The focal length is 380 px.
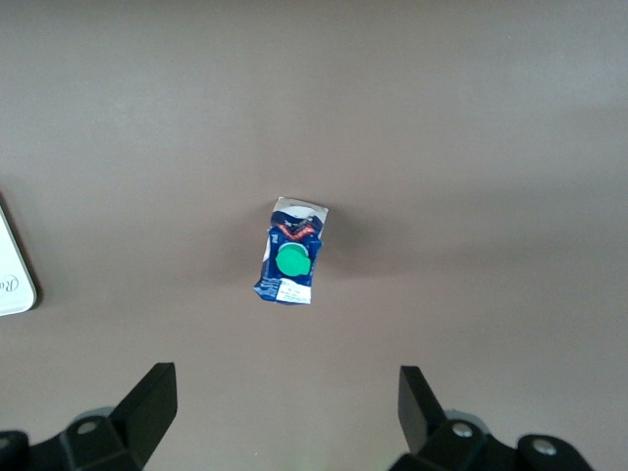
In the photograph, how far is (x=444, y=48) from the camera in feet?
1.660

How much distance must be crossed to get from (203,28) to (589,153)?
0.565m

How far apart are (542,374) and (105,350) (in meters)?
0.740

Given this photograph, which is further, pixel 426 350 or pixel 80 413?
pixel 80 413

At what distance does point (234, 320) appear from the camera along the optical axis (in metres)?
0.624

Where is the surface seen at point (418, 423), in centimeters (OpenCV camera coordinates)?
(3.3, 5.9, 12.0)

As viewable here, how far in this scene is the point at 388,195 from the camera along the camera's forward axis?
560mm

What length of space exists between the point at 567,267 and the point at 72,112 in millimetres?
776

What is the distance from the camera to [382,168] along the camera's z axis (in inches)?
21.66

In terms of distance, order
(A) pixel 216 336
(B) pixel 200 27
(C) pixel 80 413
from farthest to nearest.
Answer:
(C) pixel 80 413
(A) pixel 216 336
(B) pixel 200 27

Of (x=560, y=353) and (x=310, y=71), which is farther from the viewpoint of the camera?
(x=560, y=353)

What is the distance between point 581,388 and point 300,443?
48.9cm

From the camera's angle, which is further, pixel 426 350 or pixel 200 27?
pixel 426 350

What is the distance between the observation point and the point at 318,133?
21.32 inches

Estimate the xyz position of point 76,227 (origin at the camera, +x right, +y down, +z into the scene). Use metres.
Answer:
(-0.379, -0.016, 0.593)

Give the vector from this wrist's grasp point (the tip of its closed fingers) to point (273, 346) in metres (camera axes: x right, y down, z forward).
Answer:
(-0.061, 0.124, 0.469)

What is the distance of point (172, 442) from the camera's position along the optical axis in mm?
693

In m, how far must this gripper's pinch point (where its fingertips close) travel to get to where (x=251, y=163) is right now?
0.435

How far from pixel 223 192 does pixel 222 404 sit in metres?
0.377

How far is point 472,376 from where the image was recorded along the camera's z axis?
2.074 feet

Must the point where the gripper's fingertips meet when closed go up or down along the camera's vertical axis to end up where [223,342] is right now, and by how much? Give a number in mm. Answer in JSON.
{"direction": "down", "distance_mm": 118}

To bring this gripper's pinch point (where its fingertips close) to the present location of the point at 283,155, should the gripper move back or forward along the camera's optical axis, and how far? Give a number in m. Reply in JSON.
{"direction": "forward", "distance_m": 0.388}

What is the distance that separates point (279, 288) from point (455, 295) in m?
0.329

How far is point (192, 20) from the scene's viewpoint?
0.510 meters

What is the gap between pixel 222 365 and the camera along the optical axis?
0.646m

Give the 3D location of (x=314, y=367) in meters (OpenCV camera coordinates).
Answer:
(-0.003, 0.220, 0.640)

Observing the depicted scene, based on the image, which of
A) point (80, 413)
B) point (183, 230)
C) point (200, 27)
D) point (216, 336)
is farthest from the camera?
point (80, 413)
